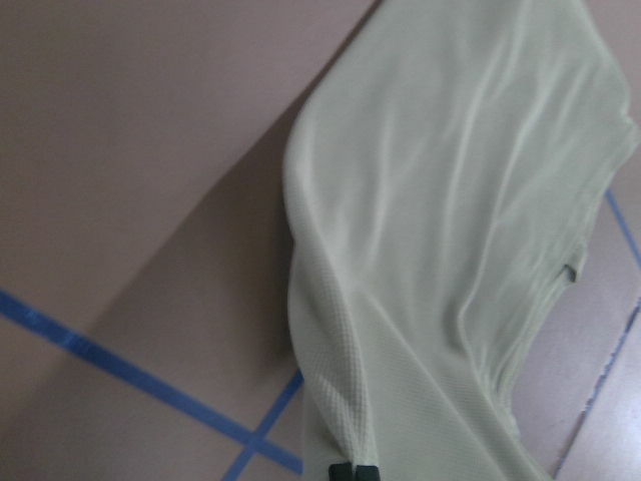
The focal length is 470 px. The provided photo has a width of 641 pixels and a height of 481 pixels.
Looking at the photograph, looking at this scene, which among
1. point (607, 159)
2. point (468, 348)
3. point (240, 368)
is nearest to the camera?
point (240, 368)

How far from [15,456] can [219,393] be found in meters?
0.11

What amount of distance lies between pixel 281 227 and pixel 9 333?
0.16m

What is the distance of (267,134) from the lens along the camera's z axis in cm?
28.6

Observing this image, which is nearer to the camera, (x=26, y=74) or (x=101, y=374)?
(x=26, y=74)

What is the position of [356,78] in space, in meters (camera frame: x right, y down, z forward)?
(0.024, -0.111, 0.315)

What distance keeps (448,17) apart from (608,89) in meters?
0.24

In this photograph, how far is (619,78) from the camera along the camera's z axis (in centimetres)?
48.8

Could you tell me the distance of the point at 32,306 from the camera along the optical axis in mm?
231

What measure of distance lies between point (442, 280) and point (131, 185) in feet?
0.83

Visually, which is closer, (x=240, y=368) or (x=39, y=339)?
(x=39, y=339)

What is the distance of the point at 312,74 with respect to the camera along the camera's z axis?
0.977ft

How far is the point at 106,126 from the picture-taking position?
0.782 feet

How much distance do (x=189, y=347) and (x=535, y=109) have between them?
1.172ft

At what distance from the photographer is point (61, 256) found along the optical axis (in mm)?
236

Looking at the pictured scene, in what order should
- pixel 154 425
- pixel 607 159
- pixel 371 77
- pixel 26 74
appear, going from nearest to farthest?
pixel 26 74 → pixel 154 425 → pixel 371 77 → pixel 607 159

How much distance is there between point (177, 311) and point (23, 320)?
0.250 feet

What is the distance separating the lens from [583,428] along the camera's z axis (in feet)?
1.83

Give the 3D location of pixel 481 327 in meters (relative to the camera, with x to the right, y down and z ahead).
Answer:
(0.146, 0.076, 0.424)

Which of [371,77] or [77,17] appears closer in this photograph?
[77,17]

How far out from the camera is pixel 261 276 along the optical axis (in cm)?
29.7

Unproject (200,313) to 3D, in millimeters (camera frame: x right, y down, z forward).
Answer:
(-72, 42, 279)

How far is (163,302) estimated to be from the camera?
10.48 inches
